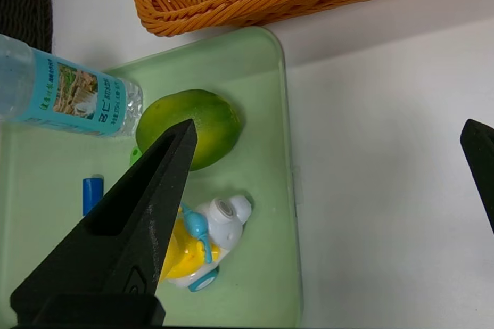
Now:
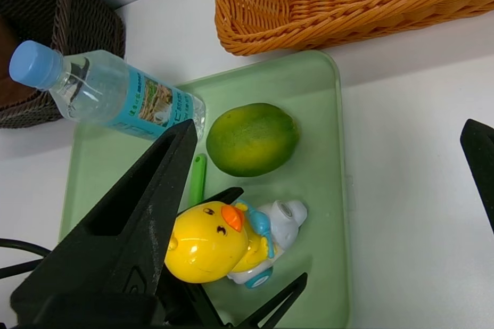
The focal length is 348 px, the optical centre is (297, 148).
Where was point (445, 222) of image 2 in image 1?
[396, 214]
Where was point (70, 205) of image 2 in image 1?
[3, 205]
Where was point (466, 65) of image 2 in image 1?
[419, 40]
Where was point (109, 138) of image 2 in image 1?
[41, 130]
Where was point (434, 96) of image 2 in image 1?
[385, 75]
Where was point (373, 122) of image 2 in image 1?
[321, 106]
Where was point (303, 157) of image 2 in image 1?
[248, 147]
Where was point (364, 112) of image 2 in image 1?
[311, 95]
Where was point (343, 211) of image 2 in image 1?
[290, 205]
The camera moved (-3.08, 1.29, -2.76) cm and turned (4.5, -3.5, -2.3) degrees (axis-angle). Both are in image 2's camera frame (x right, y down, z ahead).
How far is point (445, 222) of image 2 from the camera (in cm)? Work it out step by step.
Match in image 1: (396, 214)
Lens distortion: small
Without the rotation = (396, 214) rotated by (-4.5, 3.5, 2.3) degrees = (418, 249)
Parallax in x = 418 − 445 = -27 px
Pixels from centre = 418 − 297 = 121 px
Depth = (focal length × move right − pixels from centre × move ahead) ÷ parallax = (348 × (-3.08) − 121 × (-2.76)) ÷ (-27) = (-1071.84 − (-333.96)) ÷ (-27) = -737.88 ÷ (-27) = 27.3 cm
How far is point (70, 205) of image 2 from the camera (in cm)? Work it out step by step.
Match in image 1: (3, 205)
Lens distortion: small
Without the rotation = (3, 205) rotated by (-4.5, 3.5, 2.3) degrees = (31, 219)
Parallax in x = 31 − 70 = -39 px
Pixels from centre = 31 − 297 = -266 px
Depth = (focal length × move right − pixels from centre × move ahead) ÷ parallax = (348 × (-3.08) − (-266) × (-2.76)) ÷ (-39) = (-1071.84 − 734.16) ÷ (-39) = -1806 ÷ (-39) = 46.3 cm
